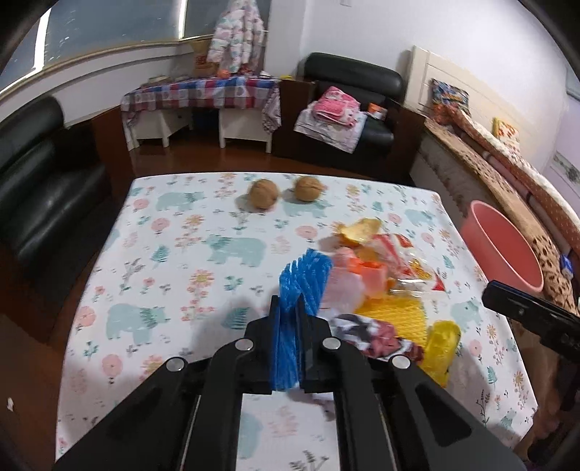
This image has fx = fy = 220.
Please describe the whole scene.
A table with a pale, patterned cloth stands in a living room, with a pile of colourful packets and other items on its right half. Black seats, a smaller cloth-covered table and a long seat with cushions are around it. Dark gripper parts reach in from the bottom of the view.
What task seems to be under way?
The gripper seems to be handling a blue cloth over the table.
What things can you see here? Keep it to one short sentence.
There is a table with a patterned cloth, two brown round items, some colourful packets, a crumpled blue cloth, a red bowl and black seats.
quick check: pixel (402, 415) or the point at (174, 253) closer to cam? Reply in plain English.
The nearer to the camera, of pixel (402, 415) and the point at (174, 253), is pixel (402, 415).
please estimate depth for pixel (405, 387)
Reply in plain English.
Seen from the camera, pixel (405, 387) lies at a depth of 2.0 inches.
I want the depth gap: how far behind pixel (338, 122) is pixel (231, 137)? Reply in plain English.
The difference in camera distance, pixel (231, 137) minus pixel (338, 122), is 12.9 inches.
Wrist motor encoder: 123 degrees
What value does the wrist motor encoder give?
The wrist motor encoder reads 123 degrees.
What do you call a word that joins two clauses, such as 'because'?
A conjunction
